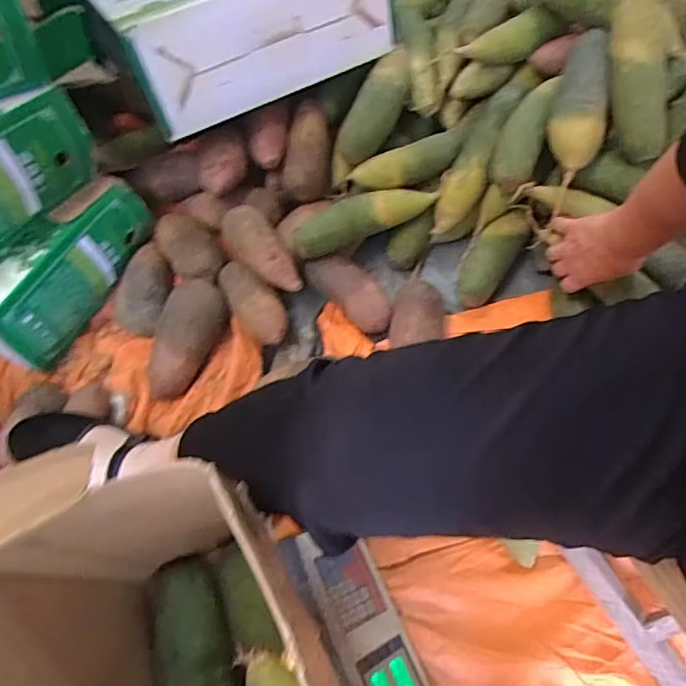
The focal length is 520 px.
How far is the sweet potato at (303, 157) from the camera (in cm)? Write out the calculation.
Edges: (306, 100), (304, 203)
Actual size: about 15.0 cm
Size in pixels = sqrt((306 - 304)^2 + (203 - 100)^2) = 103 px
Depth = focal length * actual size / size in pixels = 520 * 15.0 / 103 = 75.7 cm
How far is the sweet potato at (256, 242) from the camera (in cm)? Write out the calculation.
Edges: (230, 209), (295, 291)
Actual size: about 14.2 cm
Size in pixels = sqrt((295 - 230)^2 + (291 - 209)^2) = 105 px
Depth = focal length * actual size / size in pixels = 520 * 14.2 / 105 = 70.3 cm
